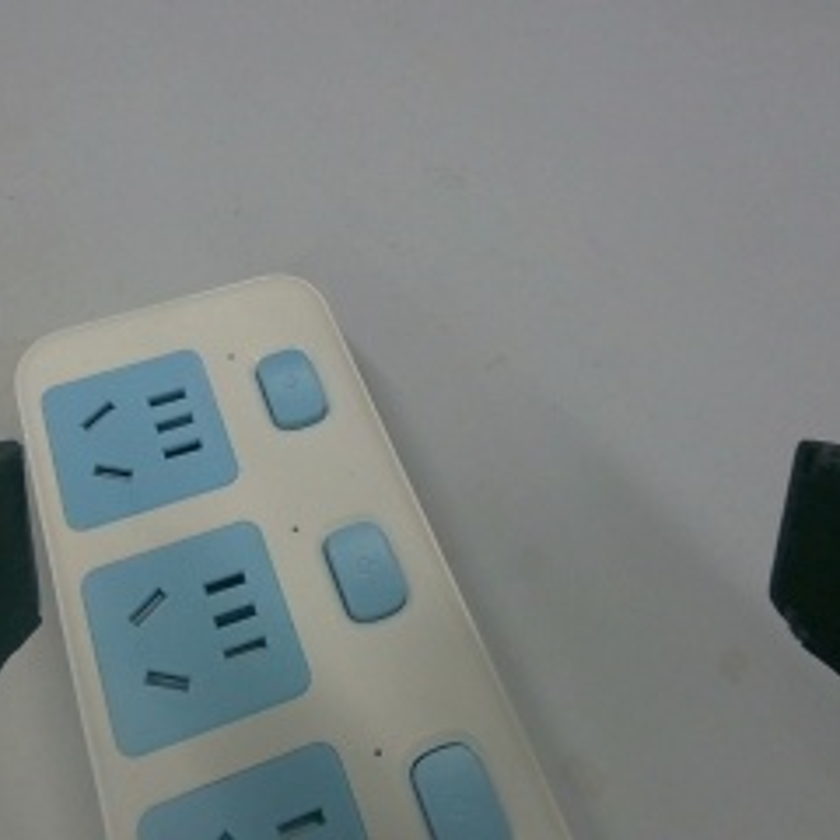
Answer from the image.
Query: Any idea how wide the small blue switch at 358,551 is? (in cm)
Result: 1.2 centimetres
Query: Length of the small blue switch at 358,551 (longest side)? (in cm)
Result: 1.7 centimetres
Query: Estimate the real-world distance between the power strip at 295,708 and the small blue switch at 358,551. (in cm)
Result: 3.0 centimetres
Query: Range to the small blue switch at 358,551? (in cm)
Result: 14.1 centimetres
